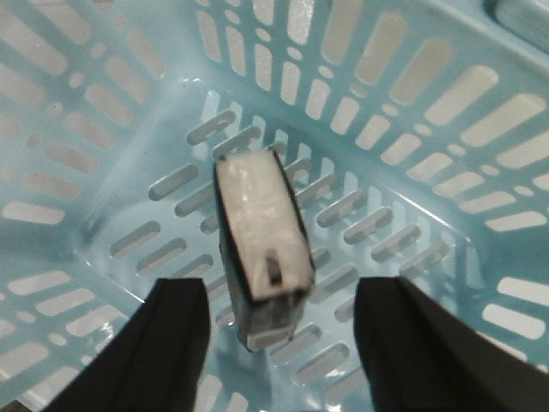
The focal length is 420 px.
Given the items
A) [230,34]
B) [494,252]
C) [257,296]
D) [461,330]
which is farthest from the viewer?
[494,252]

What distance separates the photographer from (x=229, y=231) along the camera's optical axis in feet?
0.401

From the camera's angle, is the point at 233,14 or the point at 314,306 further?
the point at 314,306

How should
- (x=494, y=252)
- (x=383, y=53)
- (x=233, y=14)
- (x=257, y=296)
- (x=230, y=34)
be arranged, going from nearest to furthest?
(x=257, y=296), (x=383, y=53), (x=233, y=14), (x=230, y=34), (x=494, y=252)

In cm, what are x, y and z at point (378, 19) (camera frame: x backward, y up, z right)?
(-16.3, 6.8, 4.1)

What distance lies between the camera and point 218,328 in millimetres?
281

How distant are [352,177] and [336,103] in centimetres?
6.6

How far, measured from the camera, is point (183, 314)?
0.322 ft

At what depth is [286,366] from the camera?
10.91 inches

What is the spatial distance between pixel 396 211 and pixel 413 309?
0.196m

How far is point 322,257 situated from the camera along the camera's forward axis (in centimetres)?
28.3

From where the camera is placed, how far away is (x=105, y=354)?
86 mm

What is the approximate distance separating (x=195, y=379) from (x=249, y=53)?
0.196m

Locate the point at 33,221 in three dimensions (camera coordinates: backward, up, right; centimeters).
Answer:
(-24.3, -1.4, -13.6)

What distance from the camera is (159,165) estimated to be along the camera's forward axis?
300 mm

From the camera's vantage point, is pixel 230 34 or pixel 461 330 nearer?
pixel 461 330

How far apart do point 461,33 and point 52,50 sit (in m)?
0.172

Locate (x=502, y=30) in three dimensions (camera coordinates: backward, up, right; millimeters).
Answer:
(-139, 54, 75)

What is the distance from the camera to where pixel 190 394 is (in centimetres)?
9.2

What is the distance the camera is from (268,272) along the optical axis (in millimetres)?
119

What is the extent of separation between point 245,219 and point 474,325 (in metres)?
0.206

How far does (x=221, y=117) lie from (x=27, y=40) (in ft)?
0.464

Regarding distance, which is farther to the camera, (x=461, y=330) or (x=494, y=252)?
(x=494, y=252)
